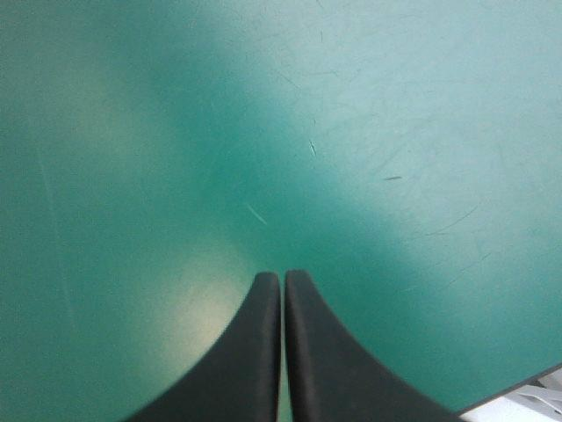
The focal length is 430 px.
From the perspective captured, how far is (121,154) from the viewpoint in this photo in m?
0.30

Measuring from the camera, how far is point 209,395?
0.211 feet

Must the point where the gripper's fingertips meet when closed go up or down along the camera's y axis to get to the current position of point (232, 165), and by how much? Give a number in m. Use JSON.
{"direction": "up", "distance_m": 0.047}

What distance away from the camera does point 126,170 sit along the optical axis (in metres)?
0.29

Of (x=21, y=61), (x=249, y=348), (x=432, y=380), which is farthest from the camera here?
(x=21, y=61)

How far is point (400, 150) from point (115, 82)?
0.20 meters

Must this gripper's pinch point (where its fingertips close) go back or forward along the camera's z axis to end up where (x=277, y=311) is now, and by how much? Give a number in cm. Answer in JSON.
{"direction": "back", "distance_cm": 2.5}

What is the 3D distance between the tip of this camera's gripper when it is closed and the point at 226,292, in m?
0.16

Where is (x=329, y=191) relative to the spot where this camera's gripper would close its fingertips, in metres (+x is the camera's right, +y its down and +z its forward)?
(0.030, -0.030, 0.142)

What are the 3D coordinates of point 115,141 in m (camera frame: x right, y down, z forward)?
(-0.110, -0.033, 0.297)

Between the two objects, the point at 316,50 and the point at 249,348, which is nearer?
the point at 249,348

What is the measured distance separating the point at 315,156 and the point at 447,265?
0.10 meters

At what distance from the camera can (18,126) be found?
1.034 ft

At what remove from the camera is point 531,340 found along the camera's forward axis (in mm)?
232

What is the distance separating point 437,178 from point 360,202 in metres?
0.04

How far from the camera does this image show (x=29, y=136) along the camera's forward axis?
0.31 metres

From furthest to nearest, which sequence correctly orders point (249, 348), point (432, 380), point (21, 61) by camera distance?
point (21, 61) → point (432, 380) → point (249, 348)

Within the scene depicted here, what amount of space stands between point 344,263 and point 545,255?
4.17 inches

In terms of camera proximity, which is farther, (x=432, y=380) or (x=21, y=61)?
(x=21, y=61)

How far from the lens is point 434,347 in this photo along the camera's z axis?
24.2cm

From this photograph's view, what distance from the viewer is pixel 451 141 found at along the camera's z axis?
24.9 centimetres

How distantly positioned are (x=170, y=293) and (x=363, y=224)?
0.13m

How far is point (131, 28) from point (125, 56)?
0.02 metres

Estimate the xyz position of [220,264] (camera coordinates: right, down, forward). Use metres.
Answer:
(-0.036, 0.047, 0.274)

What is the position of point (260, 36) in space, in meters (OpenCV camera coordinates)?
(-0.011, -0.098, 0.280)

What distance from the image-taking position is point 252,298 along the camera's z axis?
9.9cm
